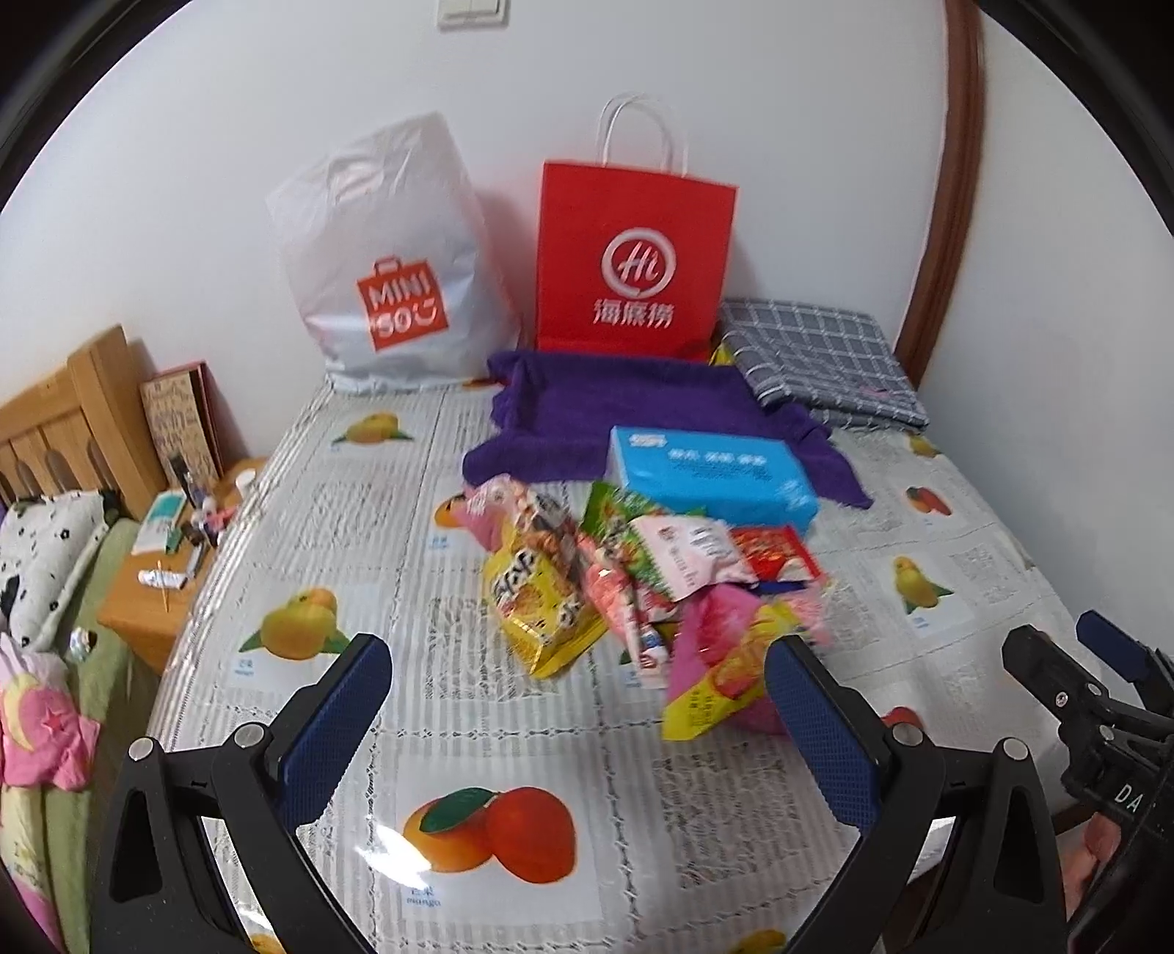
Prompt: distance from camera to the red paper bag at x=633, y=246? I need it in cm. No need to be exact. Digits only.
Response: 45

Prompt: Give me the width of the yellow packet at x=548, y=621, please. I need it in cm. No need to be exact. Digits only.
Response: 5

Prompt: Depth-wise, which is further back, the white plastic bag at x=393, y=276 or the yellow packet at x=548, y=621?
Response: white plastic bag

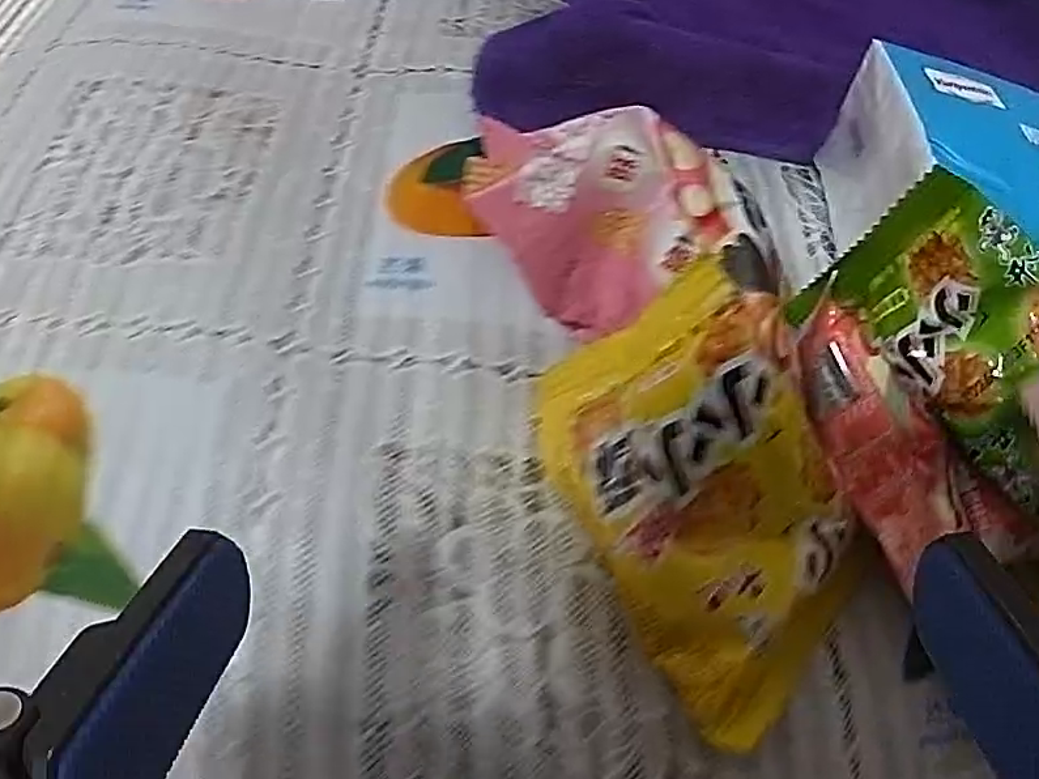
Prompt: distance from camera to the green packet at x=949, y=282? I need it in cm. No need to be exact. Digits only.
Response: 16

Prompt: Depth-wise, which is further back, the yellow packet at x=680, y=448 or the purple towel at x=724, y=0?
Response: purple towel

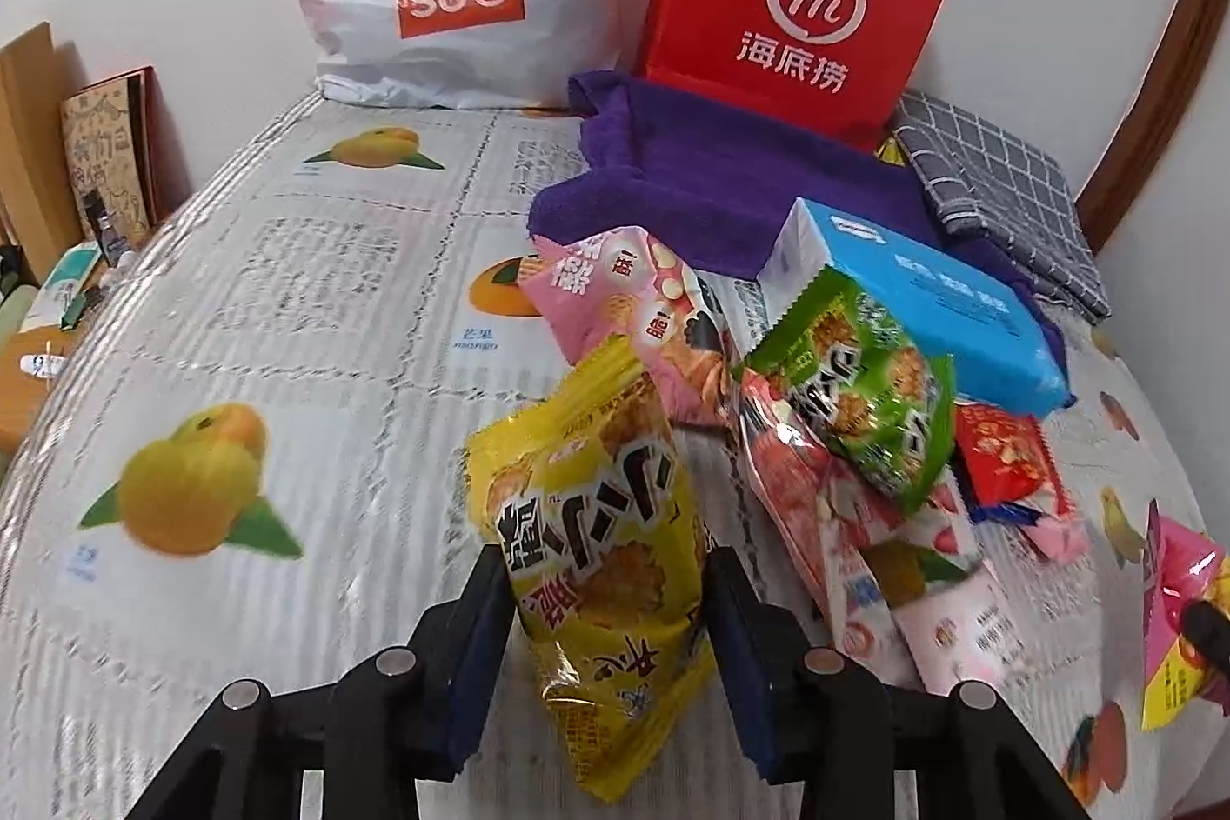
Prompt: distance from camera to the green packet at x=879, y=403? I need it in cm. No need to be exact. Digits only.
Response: 16

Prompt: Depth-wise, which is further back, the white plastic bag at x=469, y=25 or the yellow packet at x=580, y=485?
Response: white plastic bag

